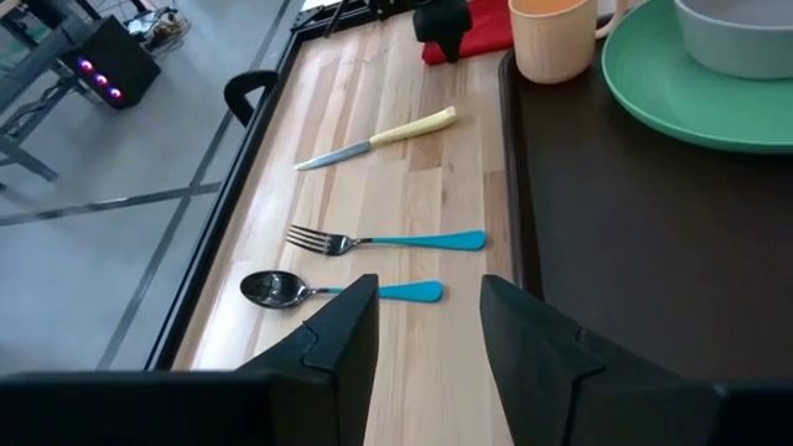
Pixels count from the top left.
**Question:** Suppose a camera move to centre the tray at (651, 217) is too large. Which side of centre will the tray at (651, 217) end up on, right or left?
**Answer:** left

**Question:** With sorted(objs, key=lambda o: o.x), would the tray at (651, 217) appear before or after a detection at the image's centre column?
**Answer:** after

